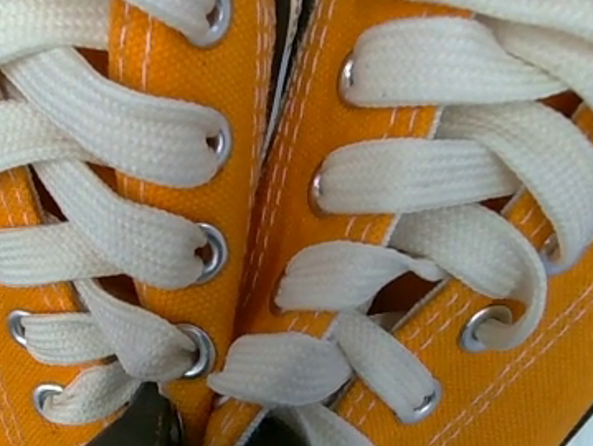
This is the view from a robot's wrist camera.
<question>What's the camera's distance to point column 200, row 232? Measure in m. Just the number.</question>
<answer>0.091</answer>
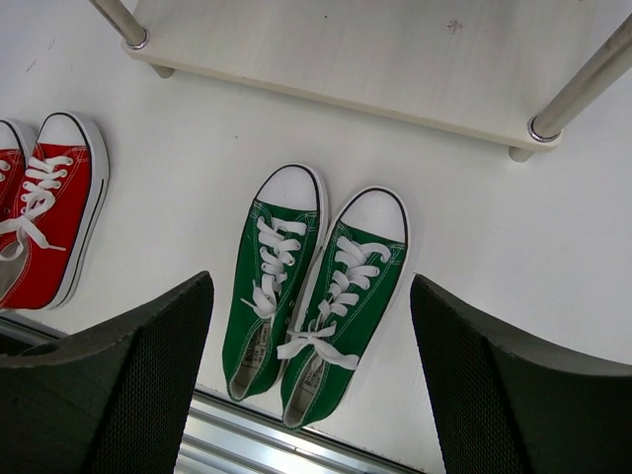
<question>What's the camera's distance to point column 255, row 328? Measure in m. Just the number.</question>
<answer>0.400</answer>
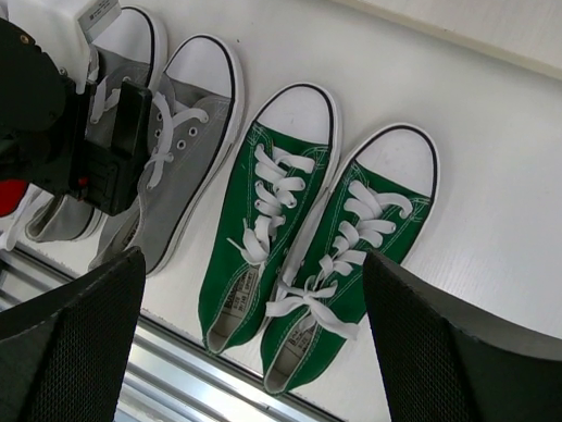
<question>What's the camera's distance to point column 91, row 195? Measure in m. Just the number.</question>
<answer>0.319</answer>
